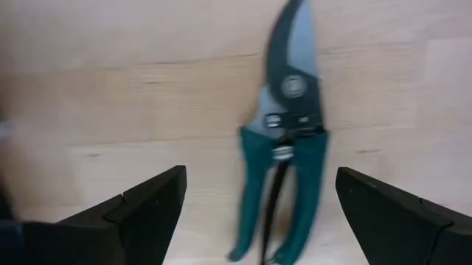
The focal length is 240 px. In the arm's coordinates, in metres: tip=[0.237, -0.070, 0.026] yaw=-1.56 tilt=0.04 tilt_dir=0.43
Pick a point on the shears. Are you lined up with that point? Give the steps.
Shears: at (284, 155)
Going straight down, the gripper lands at: (256, 149)
Error right in the picture ~ 0.016 m
Error up in the picture ~ -0.002 m
Picture right, in the arm's axes = (cos(yaw), sin(yaw)) = (cos(-1.56), sin(-1.56)) = (0.011, -1.000)
Picture up, in the arm's axes = (-sin(yaw), cos(yaw)) = (1.000, 0.011)
Move = error right * picture right + error up * picture up = 0.016 * (0.011, -1.000) + (-0.002) * (1.000, 0.011) = (-0.002, -0.016) m
Goal = tip + move = (0.237, -0.070) + (-0.002, -0.016) = (0.235, -0.086) m
Length of the move = sqrt((-0.002)**2 + (-0.016)**2) = 0.016 m
Lined up (within 0.02 m)? 0.016 < 0.02, so yes
